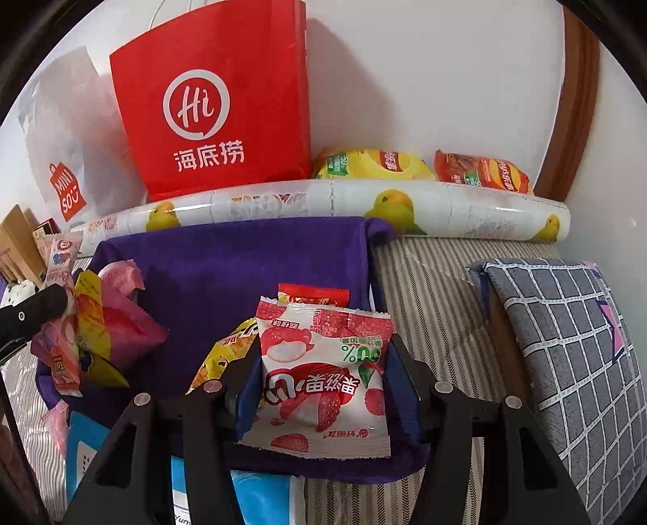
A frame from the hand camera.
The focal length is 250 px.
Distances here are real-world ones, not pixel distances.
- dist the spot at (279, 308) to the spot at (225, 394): 5 centimetres
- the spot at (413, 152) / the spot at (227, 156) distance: 28 centimetres
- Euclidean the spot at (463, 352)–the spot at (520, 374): 5 centimetres
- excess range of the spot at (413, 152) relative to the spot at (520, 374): 21 centimetres
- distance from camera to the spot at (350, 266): 20 centimetres
